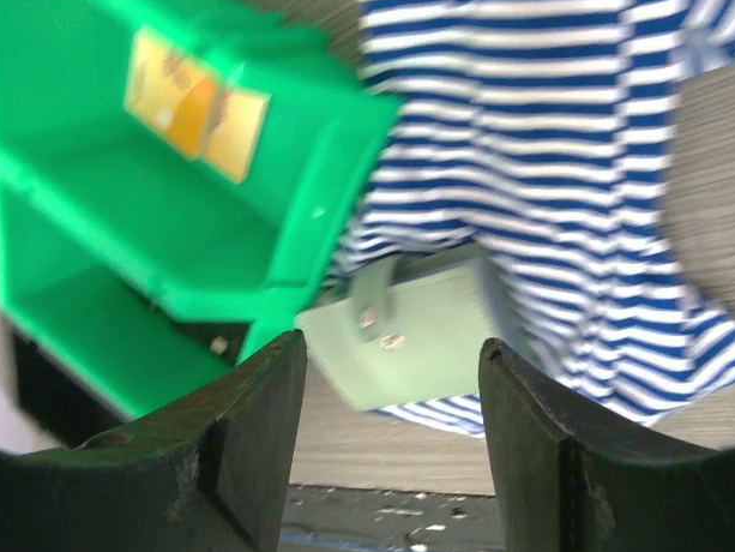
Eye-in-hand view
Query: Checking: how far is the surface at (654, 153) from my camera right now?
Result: 0.172 m.
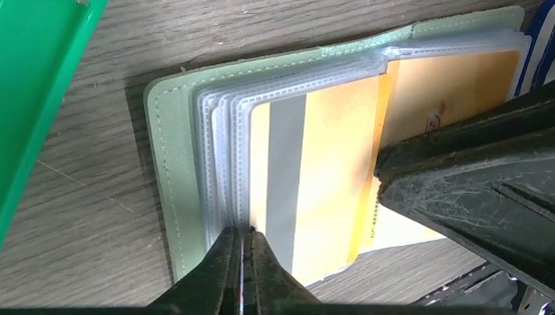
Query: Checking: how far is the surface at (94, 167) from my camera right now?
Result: 0.122 m.
